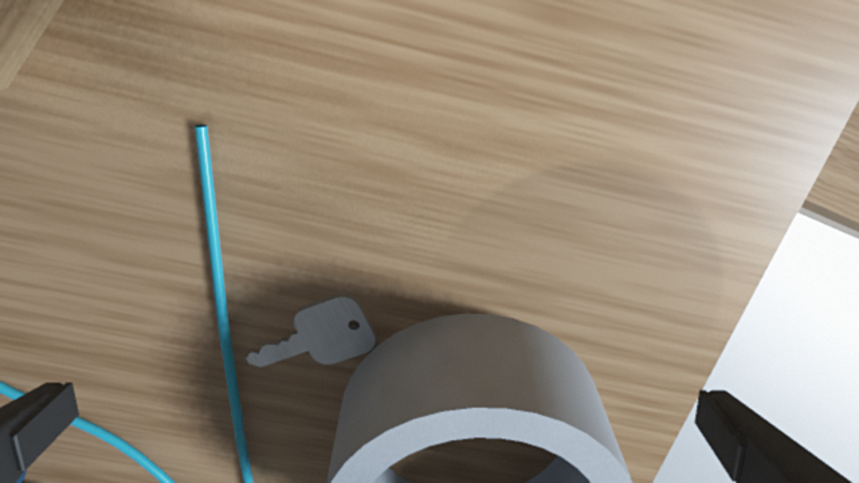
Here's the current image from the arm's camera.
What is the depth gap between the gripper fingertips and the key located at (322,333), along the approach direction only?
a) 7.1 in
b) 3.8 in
b
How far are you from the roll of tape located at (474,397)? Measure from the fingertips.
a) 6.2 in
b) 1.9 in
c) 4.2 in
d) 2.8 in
d
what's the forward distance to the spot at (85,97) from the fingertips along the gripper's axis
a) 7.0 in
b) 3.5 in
b
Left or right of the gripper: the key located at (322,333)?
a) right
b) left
b
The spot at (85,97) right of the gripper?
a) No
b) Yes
a
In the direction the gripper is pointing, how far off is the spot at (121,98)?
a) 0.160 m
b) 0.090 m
b
